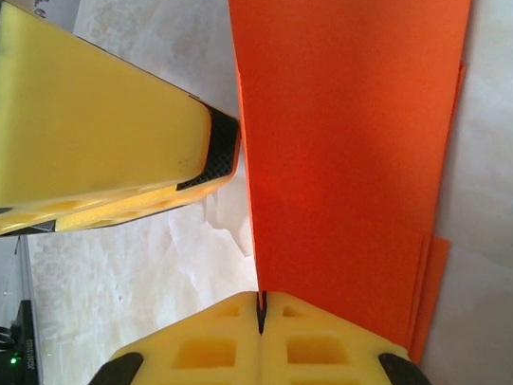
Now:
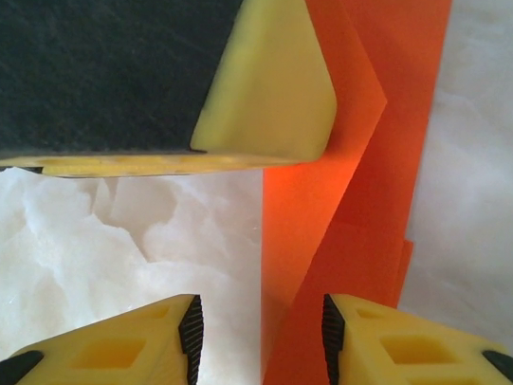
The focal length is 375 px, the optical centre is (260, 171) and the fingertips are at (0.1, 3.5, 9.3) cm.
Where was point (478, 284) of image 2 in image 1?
out of view
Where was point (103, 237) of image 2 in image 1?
[214, 240]
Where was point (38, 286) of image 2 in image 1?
[183, 290]
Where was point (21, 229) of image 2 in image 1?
[170, 245]
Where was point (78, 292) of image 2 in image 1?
[205, 291]
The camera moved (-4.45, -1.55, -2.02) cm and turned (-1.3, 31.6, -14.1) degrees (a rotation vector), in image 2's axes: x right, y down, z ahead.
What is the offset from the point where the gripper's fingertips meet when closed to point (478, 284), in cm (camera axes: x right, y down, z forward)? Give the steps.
Match in image 1: out of view, so can't triangulate
Estimated depth ≈ 10.5 cm
Right of the camera = (x - centre x) * depth / focal length = (478 - 260) * 10.5 / 375 = 6.1 cm
Down from the camera = (y - centre y) * depth / focal length = (284 - 171) * 10.5 / 375 = 3.2 cm
Offset = (right, down, depth) - fingertips = (6.1, 3.2, 10.5) - (0.1, 3.5, 9.3) = (6.0, -0.3, 1.2) cm
Between the fingers? no
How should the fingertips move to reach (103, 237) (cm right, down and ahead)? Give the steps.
Match in image 1: (214, 240)
Lens distortion: small
Corrected for the turn = (214, 240) rotated by (1.3, -31.6, 14.1) degrees = (-58, 202)
Parallax in x = -58 - 103 = -161 px
Pixels from centre = -58 - 260 = -318 px
Depth = (focal length * move right - pixels from centre * move ahead) / parallax = (375 * (-4.45) - (-318) * (-2.02)) / (-161) = (-1668.75 - 642.36) / (-161) = -2311.11 / (-161) = 14.4 cm
Right of the camera = (x - centre x) * depth / focal length = (103 - 260) * 14.4 / 375 = -6.0 cm
Down from the camera = (y - centre y) * depth / focal length = (237 - 171) * 14.4 / 375 = 2.5 cm
Offset = (right, down, depth) - fingertips = (-6.0, 2.5, 14.4) - (0.1, 3.5, 9.3) = (-6.1, -1.0, 5.1) cm
Between the fingers? no
